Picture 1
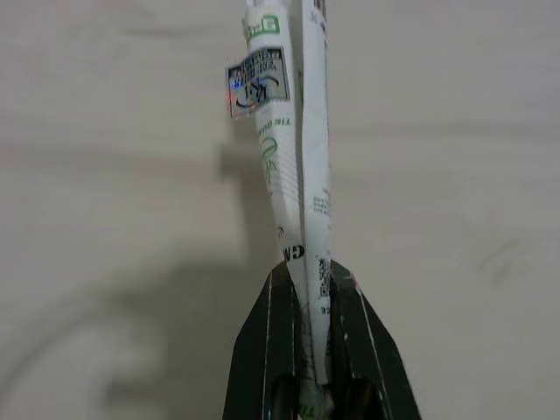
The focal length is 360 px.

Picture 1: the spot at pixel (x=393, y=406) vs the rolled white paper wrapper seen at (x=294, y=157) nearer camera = spot at pixel (x=393, y=406)
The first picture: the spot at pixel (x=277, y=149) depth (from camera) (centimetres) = 8.7
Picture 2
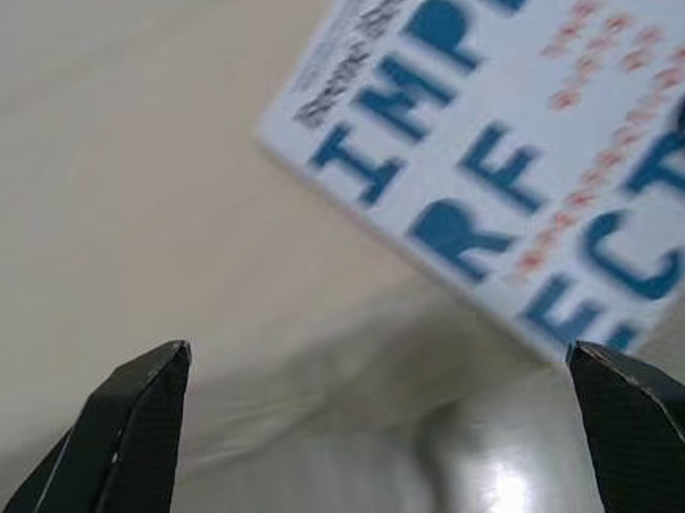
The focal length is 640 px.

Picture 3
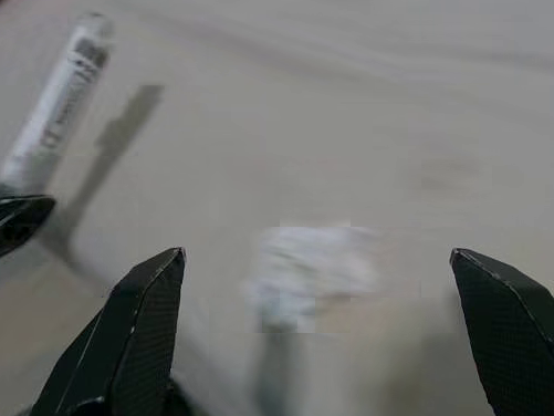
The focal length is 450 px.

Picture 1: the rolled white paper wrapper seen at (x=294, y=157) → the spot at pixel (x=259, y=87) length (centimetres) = 2.4
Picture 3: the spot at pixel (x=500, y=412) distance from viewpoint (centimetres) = 8.5
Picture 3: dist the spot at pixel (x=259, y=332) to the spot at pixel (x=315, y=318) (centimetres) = 2.4
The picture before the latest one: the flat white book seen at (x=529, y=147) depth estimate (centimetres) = 27.1
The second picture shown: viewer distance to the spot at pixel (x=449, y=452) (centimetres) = 68.4
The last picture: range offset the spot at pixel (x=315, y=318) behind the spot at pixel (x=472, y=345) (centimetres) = 6.6
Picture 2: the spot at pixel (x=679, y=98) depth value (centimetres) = 25.2
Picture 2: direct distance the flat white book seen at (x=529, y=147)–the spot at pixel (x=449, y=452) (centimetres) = 48.9
